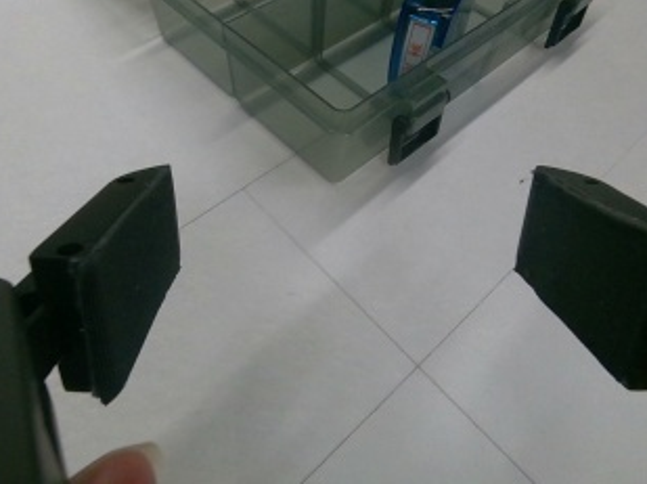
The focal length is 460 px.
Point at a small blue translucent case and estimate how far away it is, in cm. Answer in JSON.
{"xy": [432, 19], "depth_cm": 17.5}
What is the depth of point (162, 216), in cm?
9.6
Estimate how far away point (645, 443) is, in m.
0.138
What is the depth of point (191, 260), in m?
0.163
